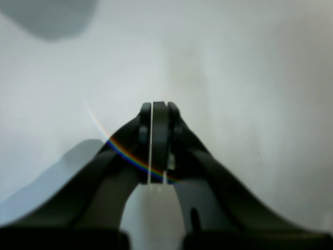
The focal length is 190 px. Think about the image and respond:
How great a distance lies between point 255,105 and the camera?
27.7 centimetres

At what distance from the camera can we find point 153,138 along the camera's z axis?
94 millimetres

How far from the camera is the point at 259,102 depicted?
28.2 centimetres

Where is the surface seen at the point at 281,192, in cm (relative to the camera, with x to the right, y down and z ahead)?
(16.1, 9.4, 26.8)

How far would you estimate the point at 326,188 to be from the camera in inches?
11.97

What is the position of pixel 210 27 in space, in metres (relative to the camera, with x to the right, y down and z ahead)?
(0.062, -0.138, 0.271)

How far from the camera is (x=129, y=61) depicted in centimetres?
21.3

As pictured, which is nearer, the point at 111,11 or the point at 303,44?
the point at 111,11

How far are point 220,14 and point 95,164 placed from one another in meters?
0.297

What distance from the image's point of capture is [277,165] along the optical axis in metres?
0.273

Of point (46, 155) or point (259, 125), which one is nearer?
point (46, 155)

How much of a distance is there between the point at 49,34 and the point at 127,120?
115 millimetres

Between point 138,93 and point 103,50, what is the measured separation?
0.194 ft

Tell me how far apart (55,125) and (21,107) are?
0.031 meters

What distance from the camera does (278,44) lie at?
325mm

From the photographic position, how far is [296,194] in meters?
0.277

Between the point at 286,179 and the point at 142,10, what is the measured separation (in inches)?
11.89

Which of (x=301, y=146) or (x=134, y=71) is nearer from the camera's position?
(x=134, y=71)

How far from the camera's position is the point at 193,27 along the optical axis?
0.851 ft

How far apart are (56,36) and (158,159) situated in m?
0.177

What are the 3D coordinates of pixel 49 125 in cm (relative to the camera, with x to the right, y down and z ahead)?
(-10.8, 0.1, 17.0)
